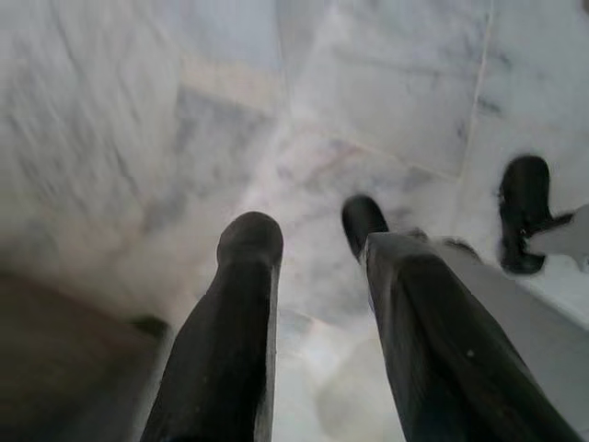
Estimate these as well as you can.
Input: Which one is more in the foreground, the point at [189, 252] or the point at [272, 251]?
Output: The point at [272, 251].
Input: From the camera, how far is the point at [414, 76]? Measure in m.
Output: 0.583 meters.
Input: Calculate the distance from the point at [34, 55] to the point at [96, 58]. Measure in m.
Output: 0.117 meters.
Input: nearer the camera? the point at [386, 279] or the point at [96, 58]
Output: The point at [386, 279].
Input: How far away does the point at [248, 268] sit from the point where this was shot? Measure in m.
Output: 0.073 meters.
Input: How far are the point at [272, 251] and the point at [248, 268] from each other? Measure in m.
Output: 0.016 meters.
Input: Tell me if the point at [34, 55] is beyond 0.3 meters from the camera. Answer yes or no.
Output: Yes.
